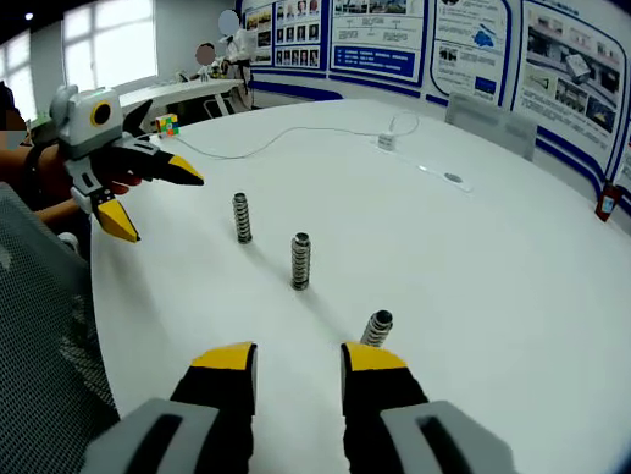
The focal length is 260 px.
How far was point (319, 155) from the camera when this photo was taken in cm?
48.9

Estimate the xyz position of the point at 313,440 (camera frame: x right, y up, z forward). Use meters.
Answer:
(0.001, -0.136, 0.132)

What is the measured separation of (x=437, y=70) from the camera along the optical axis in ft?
5.525

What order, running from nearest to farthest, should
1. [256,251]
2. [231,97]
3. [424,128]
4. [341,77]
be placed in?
[256,251]
[424,128]
[231,97]
[341,77]

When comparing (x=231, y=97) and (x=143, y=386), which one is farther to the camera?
(x=231, y=97)

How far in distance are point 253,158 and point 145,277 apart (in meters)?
0.316

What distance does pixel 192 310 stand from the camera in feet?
0.674

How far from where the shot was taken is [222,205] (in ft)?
1.103

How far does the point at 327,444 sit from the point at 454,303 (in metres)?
0.175

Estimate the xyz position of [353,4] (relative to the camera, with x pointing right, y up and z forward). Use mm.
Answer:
(448, 2403, 1842)

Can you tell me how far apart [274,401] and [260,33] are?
4.497m

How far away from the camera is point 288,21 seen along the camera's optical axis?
2577mm

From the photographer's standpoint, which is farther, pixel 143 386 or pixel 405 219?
pixel 405 219

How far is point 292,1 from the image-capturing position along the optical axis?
7.697 feet

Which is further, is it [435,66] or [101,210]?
[435,66]

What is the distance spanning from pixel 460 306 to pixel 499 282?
78 millimetres

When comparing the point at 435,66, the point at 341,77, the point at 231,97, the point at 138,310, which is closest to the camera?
the point at 138,310

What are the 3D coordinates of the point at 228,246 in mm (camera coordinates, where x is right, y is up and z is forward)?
(-96, -11, 275)

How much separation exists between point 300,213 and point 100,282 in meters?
0.264

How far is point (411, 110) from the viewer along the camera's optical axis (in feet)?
6.891

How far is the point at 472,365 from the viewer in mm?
172

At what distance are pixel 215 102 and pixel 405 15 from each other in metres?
1.970

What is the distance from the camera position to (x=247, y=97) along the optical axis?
2413 mm
